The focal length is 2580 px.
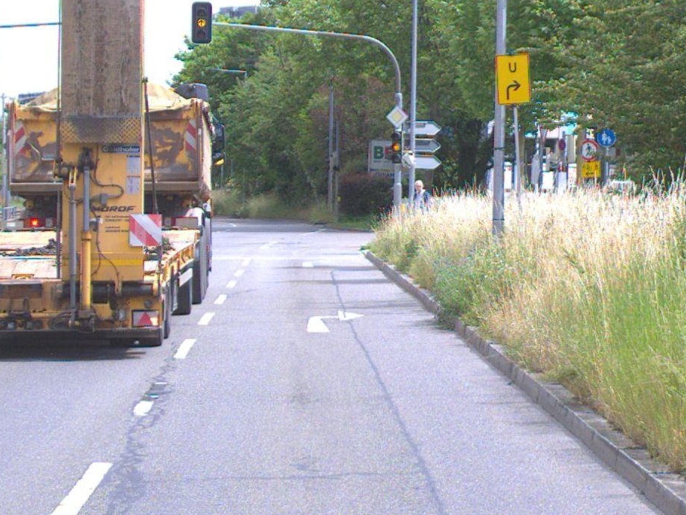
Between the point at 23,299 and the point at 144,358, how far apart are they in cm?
137

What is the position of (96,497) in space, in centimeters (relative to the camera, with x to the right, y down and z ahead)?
(-122, 118, 1287)

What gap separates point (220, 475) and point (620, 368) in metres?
2.78

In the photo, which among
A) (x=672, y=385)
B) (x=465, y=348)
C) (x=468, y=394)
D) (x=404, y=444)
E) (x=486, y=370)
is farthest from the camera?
(x=465, y=348)

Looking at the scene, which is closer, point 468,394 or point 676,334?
point 676,334

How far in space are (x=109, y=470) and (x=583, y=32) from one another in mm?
21831

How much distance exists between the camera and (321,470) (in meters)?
14.0

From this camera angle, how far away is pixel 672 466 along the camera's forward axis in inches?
494

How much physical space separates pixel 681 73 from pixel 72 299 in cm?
1168

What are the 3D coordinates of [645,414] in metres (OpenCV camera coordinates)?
(1.63, 0.84, 13.89)

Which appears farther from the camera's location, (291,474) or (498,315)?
(498,315)

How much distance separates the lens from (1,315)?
900 inches

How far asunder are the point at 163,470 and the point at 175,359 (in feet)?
29.8

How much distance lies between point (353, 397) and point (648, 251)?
8.44 feet

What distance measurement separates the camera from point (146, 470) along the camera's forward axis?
14198 mm

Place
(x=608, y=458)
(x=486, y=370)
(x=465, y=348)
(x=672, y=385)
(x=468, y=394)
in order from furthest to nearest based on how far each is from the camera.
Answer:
(x=465, y=348) → (x=486, y=370) → (x=468, y=394) → (x=608, y=458) → (x=672, y=385)

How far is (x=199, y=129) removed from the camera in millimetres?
33721

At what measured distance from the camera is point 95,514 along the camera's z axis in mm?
12208

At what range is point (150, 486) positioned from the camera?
1346cm

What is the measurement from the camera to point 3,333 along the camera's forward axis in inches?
895

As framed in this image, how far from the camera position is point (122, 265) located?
22.7 meters

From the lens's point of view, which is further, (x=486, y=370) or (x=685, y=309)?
(x=486, y=370)

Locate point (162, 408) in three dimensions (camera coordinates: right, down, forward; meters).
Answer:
(-1.26, 1.05, 18.15)
